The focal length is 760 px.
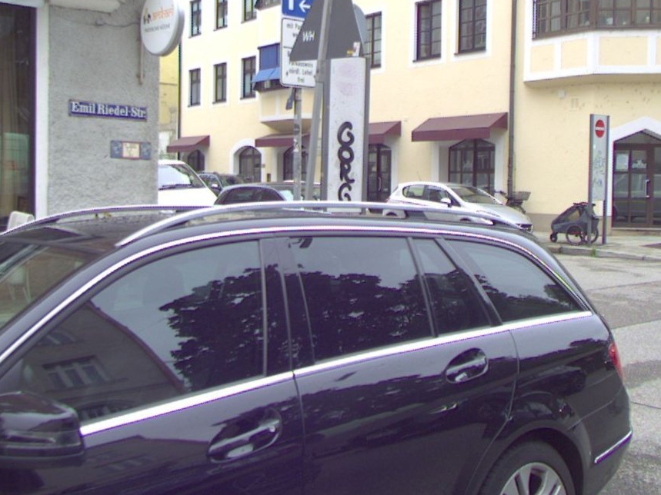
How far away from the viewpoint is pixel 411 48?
24740 mm

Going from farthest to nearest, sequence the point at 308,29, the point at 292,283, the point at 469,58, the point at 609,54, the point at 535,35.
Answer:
the point at 469,58, the point at 535,35, the point at 609,54, the point at 308,29, the point at 292,283

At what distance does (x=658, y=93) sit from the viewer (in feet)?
65.1

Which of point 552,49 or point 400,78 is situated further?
point 400,78

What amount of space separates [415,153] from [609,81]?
22.2 ft

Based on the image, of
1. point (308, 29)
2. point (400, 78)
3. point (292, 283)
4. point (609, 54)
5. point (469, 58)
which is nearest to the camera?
point (292, 283)

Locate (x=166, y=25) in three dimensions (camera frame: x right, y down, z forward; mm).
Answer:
(-1884, -2454, 8531)

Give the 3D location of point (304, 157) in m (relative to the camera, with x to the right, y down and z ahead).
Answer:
(-0.22, -0.71, 6.20)

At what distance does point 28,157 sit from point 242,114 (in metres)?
24.6

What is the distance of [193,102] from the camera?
35811 mm

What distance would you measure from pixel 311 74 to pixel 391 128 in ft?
62.5

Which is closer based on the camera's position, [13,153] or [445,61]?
[13,153]

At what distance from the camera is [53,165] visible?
8.41 m

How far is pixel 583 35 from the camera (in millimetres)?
19739

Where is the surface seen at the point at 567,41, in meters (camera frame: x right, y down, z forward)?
(6.15, -5.19, 20.08)

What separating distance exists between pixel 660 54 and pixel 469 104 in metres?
5.52

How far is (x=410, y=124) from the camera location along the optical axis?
24998 mm

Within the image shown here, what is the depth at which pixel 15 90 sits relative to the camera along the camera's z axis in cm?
865

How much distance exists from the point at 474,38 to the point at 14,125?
56.9 ft

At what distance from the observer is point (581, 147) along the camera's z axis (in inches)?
811

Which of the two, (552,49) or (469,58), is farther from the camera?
(469,58)

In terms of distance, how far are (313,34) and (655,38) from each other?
16619 mm

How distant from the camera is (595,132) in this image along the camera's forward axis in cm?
1755
